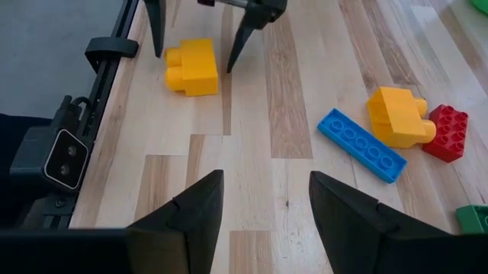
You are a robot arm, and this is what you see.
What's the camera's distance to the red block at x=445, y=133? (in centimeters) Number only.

27.8

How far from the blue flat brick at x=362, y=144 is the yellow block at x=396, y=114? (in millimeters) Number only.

51

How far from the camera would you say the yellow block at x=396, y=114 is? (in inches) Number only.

10.7

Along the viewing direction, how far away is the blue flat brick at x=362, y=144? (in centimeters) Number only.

27.3

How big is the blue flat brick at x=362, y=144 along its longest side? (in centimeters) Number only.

9.9

